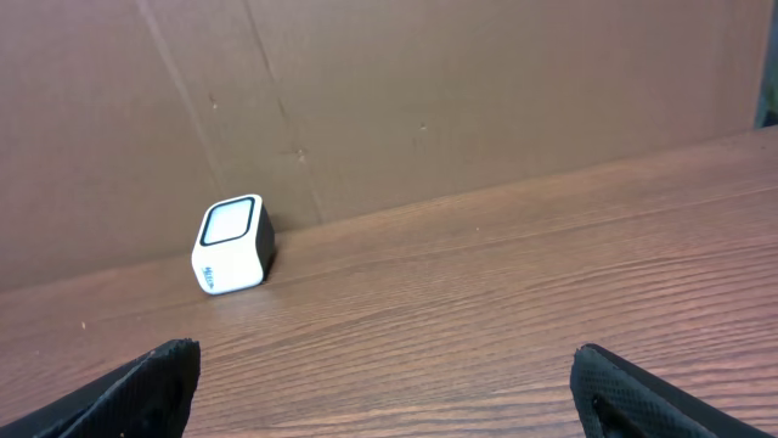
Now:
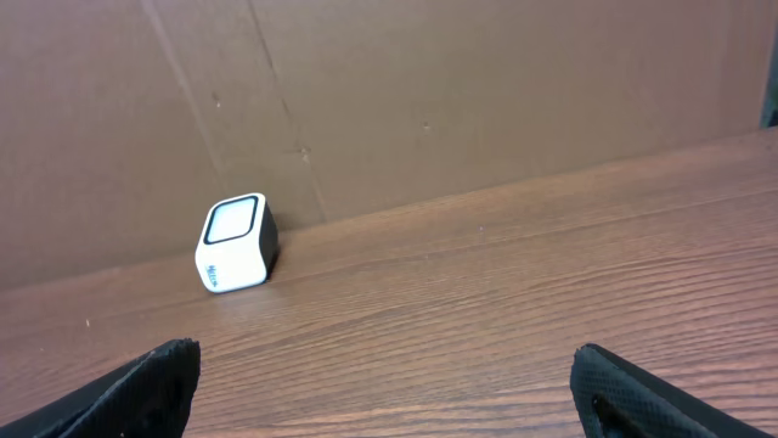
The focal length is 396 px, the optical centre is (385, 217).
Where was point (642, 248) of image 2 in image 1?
[638, 248]
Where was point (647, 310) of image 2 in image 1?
[643, 310]
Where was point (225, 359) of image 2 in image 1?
[222, 361]
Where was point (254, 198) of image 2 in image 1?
[251, 200]
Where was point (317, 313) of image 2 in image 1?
[314, 314]
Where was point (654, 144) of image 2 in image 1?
[650, 144]
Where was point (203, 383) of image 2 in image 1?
[201, 385]
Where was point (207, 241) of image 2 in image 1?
[203, 243]
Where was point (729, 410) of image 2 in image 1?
[725, 409]
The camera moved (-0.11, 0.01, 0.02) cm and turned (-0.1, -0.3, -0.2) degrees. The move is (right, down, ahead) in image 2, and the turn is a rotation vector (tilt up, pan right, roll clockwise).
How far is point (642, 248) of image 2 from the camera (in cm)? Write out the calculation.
Same point in image 1: (638, 248)
Lens distortion: small
Corrected for the turn = (638, 248) rotated by (0.1, 0.3, 0.2) degrees = (641, 248)
Shift in x = 641 − 642 = -1 px, too small to triangulate
Depth ≈ 40.2 cm
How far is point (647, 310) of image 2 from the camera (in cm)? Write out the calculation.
Same point in image 1: (643, 310)
Lens distortion: small
Corrected for the turn = (643, 310) rotated by (0.1, 0.3, 0.2) degrees = (646, 310)
Shift in x = 646 − 647 = -1 px, too small to triangulate
Depth ≈ 32.8 cm
